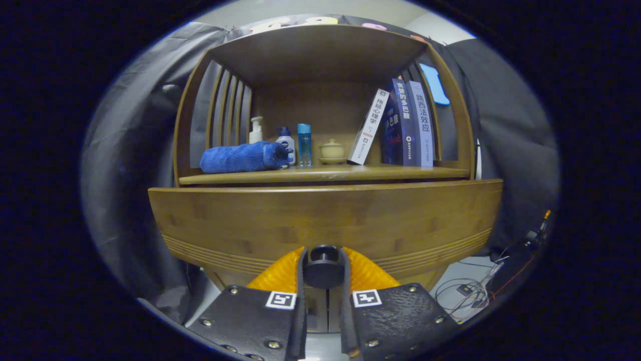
Please tell me the depth of the round black knob @ (324,273) as seen from the camera. (Unit: metres) Leave out the unit.
0.115
How far does the camera sit from the white pump bottle @ (256,130)? (Unit: metres) Leave out the unit.
0.467
Tell me the distance from the viewpoint to the rolled blue towel @ (242,157). (Unit: metres) Leave out the unit.
0.269
Depth reading at the small lidded cup @ (332,150)? (Unit: metres) Leave out the unit.
0.450
The small lidded cup @ (332,150) is how far from the rolled blue towel @ (242,157)? (Unit: metres) Leave out the unit.
0.255
Depth of the surface at (327,161) from the viewer? (Unit: metres) Leave out the unit.
0.457
Are the camera and the surface at (234,88) separated by more than 0.8 meters? Yes or no?
no
